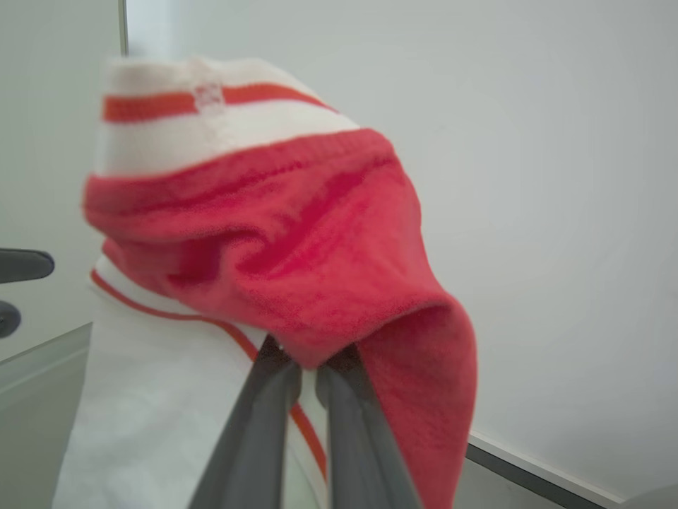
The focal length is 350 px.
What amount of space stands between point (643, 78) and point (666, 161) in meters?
0.106

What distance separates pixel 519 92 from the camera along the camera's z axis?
20.40 inches

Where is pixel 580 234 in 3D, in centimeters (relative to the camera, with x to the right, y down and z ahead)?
(34.8, -2.9, 51.9)

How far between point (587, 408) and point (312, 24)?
0.821 meters

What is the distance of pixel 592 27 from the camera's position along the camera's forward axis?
459 millimetres

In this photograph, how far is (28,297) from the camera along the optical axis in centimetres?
63.1

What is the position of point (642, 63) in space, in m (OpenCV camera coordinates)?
(0.373, -0.234, 0.443)

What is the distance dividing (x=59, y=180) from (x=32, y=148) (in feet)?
0.213

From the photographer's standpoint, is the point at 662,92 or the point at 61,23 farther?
the point at 61,23

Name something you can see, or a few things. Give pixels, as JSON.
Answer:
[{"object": "fabric", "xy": [287, 240]}]

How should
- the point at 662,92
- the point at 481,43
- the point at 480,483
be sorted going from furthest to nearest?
the point at 480,483, the point at 481,43, the point at 662,92

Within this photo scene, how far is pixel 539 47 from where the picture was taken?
494 mm

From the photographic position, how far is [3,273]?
115mm

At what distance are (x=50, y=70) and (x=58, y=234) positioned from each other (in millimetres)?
294

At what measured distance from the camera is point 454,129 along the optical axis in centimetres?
57.4

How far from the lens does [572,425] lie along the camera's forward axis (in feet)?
1.919

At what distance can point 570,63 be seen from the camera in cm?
48.1

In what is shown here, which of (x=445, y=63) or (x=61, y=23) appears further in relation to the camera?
(x=61, y=23)
